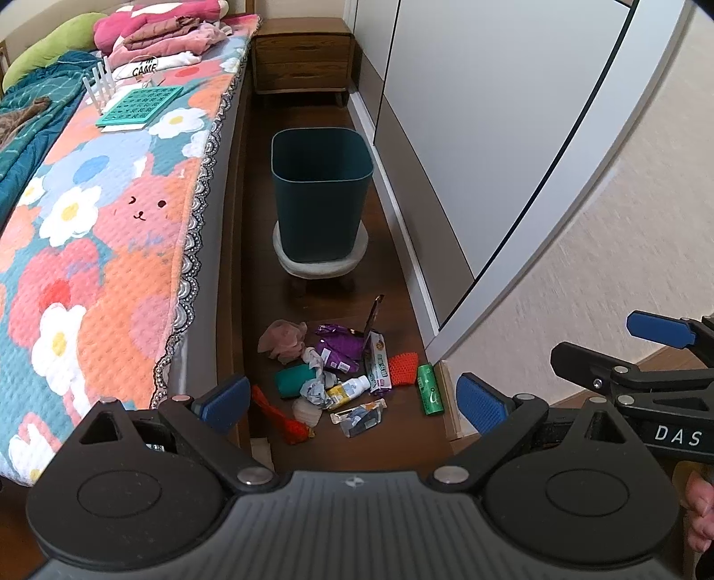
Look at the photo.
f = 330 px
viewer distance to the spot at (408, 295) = 112.4 cm.
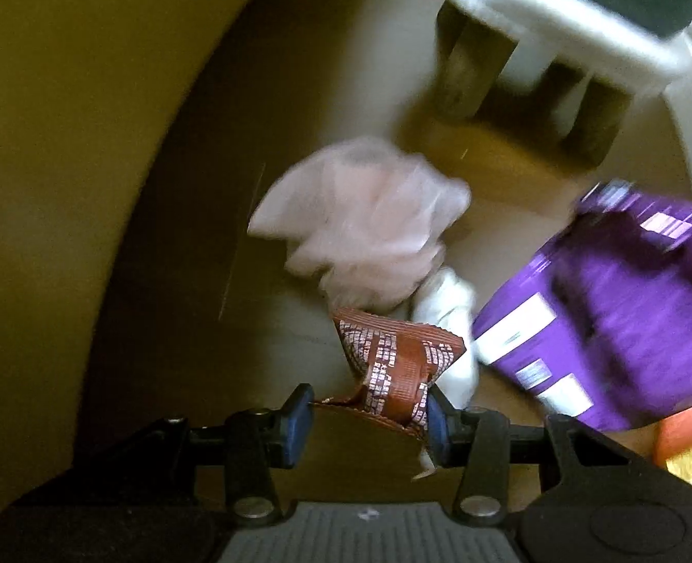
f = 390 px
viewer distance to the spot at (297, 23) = 35.0 cm.
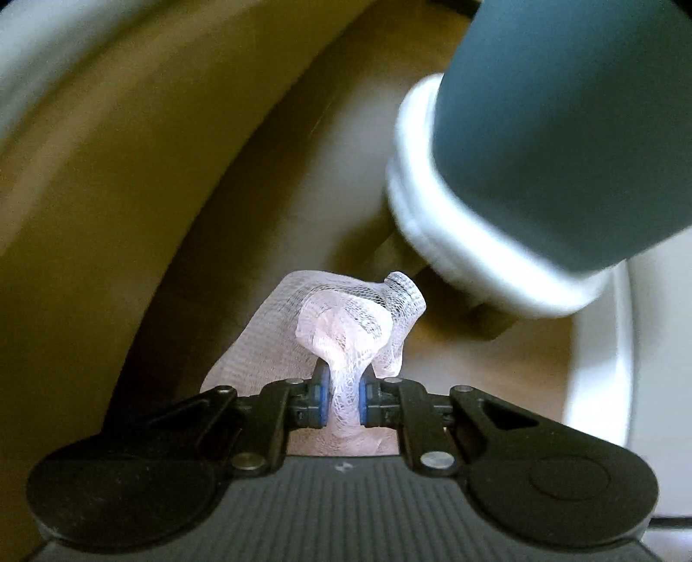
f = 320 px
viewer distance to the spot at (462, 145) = 18.6 cm.
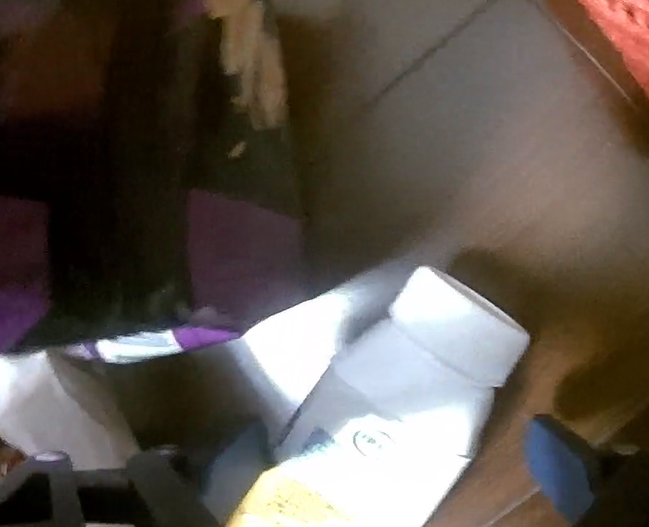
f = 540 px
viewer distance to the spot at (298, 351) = 20.5 cm.
